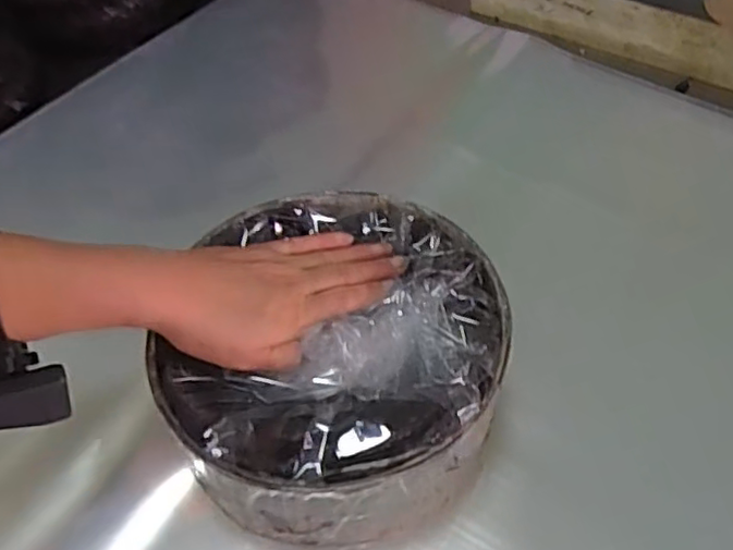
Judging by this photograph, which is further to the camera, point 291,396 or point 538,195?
point 538,195

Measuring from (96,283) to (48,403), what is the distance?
0.241 feet

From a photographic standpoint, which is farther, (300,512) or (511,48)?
(511,48)

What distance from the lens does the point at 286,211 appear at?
44.6 centimetres

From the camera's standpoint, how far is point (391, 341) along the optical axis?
39.0cm

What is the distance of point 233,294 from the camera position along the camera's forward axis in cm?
36.7

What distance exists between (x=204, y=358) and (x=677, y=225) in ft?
1.635

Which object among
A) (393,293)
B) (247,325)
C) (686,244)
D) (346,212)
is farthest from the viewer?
(686,244)

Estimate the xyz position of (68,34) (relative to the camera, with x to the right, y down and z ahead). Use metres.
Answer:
(-0.286, -0.235, 0.684)

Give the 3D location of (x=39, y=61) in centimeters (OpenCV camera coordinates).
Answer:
(-30.0, -20.0, 65.7)

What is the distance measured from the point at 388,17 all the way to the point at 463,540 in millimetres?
637

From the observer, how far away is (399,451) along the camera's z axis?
13.50 inches

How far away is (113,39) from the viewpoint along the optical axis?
2.335 ft

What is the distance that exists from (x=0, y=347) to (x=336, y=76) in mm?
599

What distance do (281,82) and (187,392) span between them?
0.554 metres

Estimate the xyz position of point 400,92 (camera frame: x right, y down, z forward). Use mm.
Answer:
(45, -228, 825)

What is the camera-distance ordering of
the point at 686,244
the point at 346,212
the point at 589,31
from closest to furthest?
the point at 346,212
the point at 686,244
the point at 589,31

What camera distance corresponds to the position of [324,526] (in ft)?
1.242

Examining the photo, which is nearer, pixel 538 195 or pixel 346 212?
pixel 346 212

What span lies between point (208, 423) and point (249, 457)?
3.0 centimetres

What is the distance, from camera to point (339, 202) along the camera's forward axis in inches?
17.88

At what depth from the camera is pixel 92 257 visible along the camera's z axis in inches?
13.92

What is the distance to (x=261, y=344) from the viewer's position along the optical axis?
0.373 m
